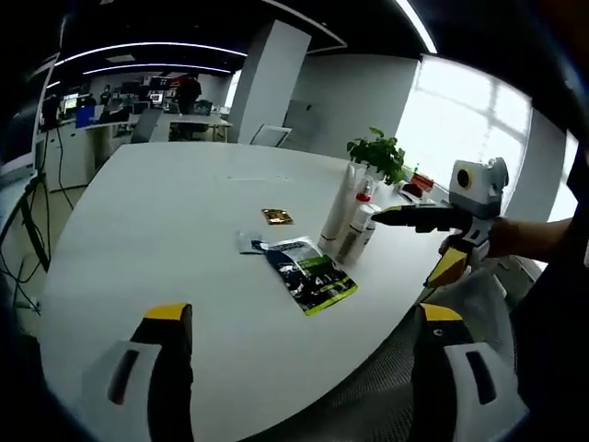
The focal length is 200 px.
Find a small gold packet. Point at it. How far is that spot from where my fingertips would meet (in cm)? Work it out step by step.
Where the fingertips would meet: pixel (295, 295), depth ≈ 12.4 cm
Small gold packet: pixel (274, 215), depth ≈ 46.9 cm
Forward = object depth - fingertip depth = 46.9 - 12.4 = 34.5 cm
Right of the fingertips ≈ -5.7 cm
Down from the fingertips ≈ -6.2 cm
Straight-line distance = √(forward² + right² + down²) = √(34.5² + (-5.7)² + (-6.2)²) = 35.5 cm
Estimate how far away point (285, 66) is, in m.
2.317
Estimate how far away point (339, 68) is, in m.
2.626
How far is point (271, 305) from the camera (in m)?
0.254
